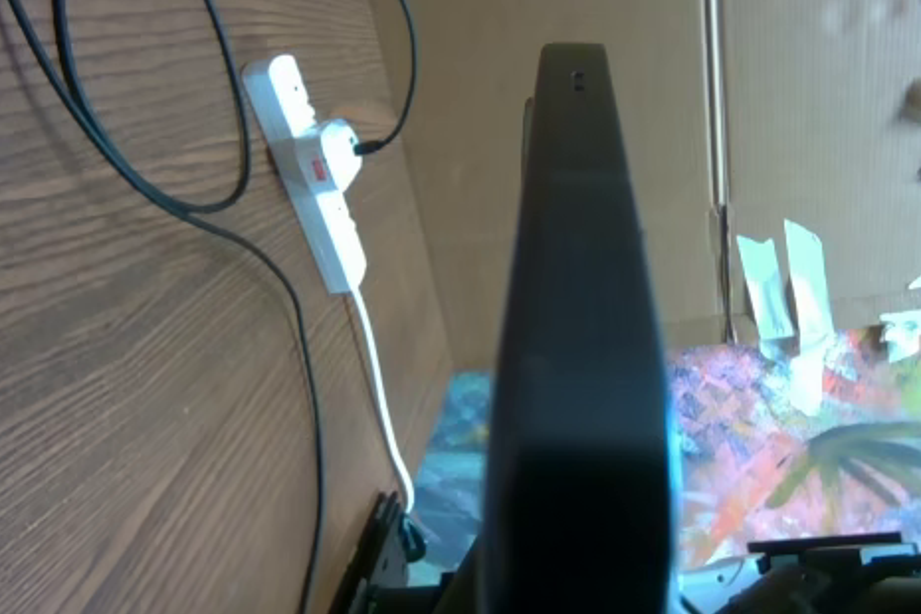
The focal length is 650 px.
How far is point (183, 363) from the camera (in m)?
0.385
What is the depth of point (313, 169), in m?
0.519
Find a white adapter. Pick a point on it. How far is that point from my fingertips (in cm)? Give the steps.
Where the fingertips would meet: pixel (516, 565), depth ≈ 9.5 cm
White adapter: pixel (311, 145), depth ≈ 51.1 cm
Forward = object depth - fingertip depth = 51.1 - 9.5 = 41.6 cm
Right of the fingertips ≈ -16.7 cm
Down from the fingertips ≈ -18.7 cm
Total distance = sqrt(forward^2 + right^2 + down^2) = sqrt(41.6^2 + (-16.7)^2 + (-18.7)^2) = 48.6 cm
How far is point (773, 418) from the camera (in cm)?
104.3
